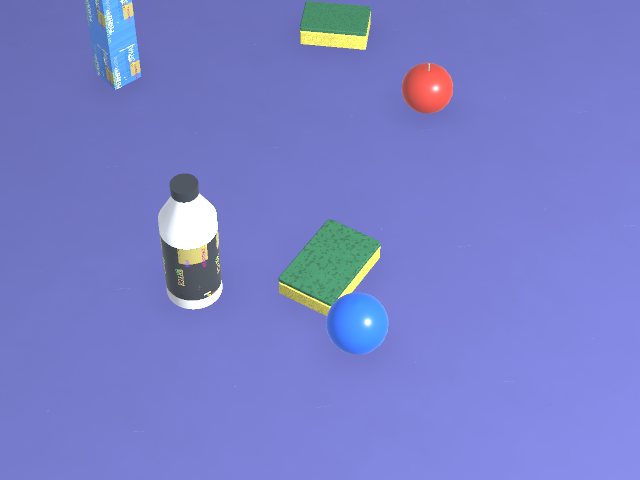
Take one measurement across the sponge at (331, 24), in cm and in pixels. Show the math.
True span ≈ 8.9 cm
Edge pixels: (301, 22), (369, 28)
Apparent span = √((369 - 301)² + (28 - 22)²) = 68 px
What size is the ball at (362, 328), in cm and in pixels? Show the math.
True span ≈ 6.5 cm
Edge pixels: (335, 301), (379, 345)
Apparent span = √((379 - 335)² + (345 - 301)²) = 62 px
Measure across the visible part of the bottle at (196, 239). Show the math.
True span ≈ 6.0 cm
Edge pixels: (161, 243), (218, 238)
Apparent span = √((218 - 161)² + (243 - 238)²) = 57 px
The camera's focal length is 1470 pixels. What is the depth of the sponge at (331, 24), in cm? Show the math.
Depth = focal length × true span / apparent span = 1470 × 8.9 / 68 = 192.4 cm
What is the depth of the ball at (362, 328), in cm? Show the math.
Depth = focal length × true span / apparent span = 1470 × 6.5 / 62 = 154.1 cm
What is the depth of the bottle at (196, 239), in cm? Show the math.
Depth = focal length × true span / apparent span = 1470 × 6.0 / 57 = 154.7 cm
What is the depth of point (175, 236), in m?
1.54
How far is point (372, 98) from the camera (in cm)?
185.3
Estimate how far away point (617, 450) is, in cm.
149.6
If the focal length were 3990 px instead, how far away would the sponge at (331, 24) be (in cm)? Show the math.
Depth = focal length × true span / apparent span = 3990 × 8.9 / 68 = 522.2 cm
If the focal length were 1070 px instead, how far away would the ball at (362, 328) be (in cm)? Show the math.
Depth = focal length × true span / apparent span = 1070 × 6.5 / 62 = 112.2 cm
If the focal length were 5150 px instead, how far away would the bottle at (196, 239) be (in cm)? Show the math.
Depth = focal length × true span / apparent span = 5150 × 6.0 / 57 = 542.1 cm
